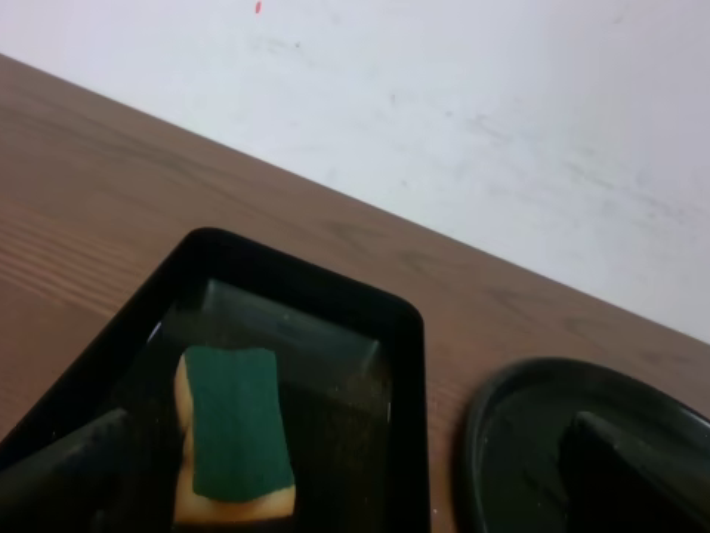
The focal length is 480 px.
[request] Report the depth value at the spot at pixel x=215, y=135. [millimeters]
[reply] From where the picture was taken, the spot at pixel x=215, y=135 is about 594 mm away.
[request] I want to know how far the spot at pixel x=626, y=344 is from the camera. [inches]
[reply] From the viewpoint of this photo, the spot at pixel x=626, y=344 is 22.1 in away.
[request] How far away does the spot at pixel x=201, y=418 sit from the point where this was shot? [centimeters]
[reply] Measured from the camera, the spot at pixel x=201, y=418 is 24.1 cm away.
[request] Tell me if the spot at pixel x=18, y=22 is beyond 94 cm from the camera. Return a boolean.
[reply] False
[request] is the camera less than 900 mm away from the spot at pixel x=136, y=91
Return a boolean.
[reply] True
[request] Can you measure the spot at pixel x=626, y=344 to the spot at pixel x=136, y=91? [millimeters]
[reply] distance from the spot at pixel x=626, y=344 to the spot at pixel x=136, y=91 is roughly 658 mm
